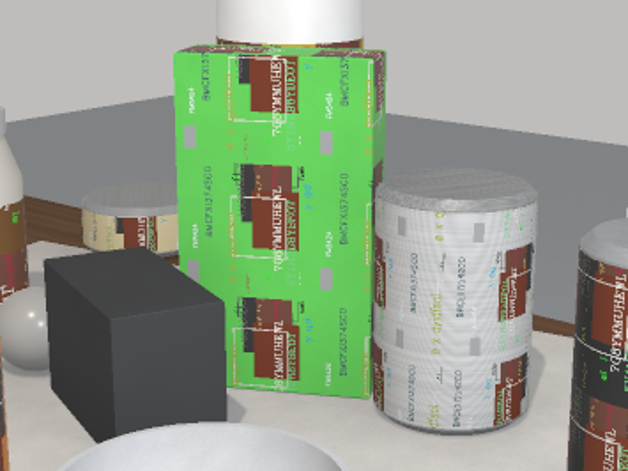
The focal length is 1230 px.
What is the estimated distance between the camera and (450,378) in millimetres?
548

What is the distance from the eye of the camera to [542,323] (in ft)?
2.33

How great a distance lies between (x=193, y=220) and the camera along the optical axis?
595 millimetres

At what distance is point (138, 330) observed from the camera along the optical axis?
51.8 cm

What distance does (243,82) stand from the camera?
57.2 cm

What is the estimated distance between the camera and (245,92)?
573 millimetres

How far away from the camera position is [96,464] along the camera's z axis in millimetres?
473

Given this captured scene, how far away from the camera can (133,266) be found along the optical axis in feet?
1.92

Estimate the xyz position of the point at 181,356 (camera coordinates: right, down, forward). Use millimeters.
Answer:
(-57, 52, 530)

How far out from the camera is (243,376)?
61.1 centimetres
